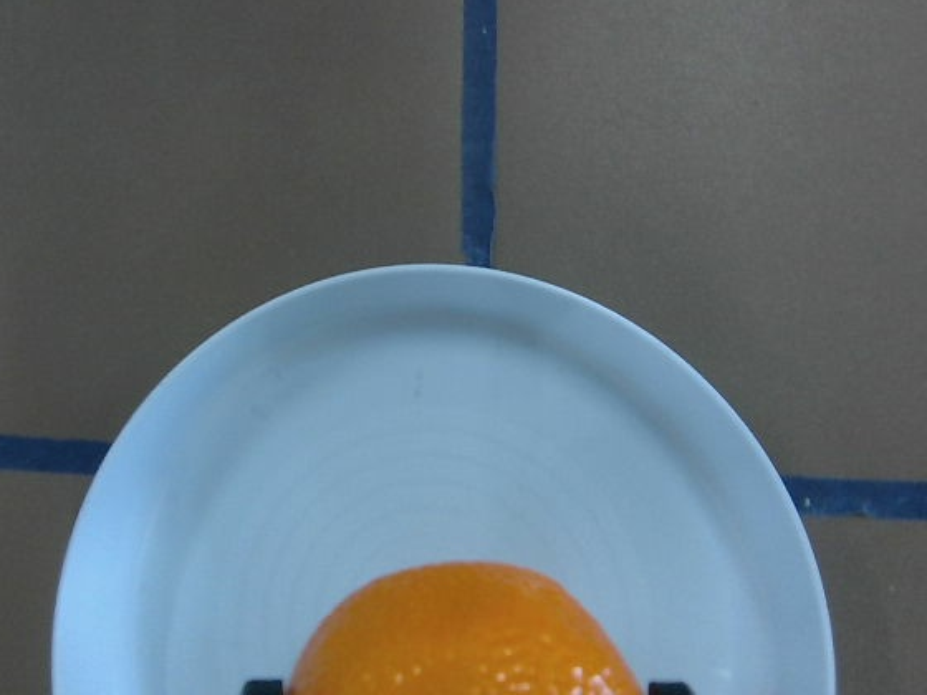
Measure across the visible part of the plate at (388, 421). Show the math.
Physical span ≈ 17.0 cm
Edges: (95, 479), (780, 479)
Span in the image = 780 − 95 = 685 px
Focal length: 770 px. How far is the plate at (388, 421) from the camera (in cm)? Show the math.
Depth = focal length × physical span / span in the image = 770 × 17.0 / 685 = 19.1 cm
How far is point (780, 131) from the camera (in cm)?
21.5
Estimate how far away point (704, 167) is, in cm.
21.5
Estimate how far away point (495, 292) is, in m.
0.200
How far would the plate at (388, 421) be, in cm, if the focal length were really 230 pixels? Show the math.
Depth = focal length × physical span / span in the image = 230 × 17.0 / 685 = 5.7 cm
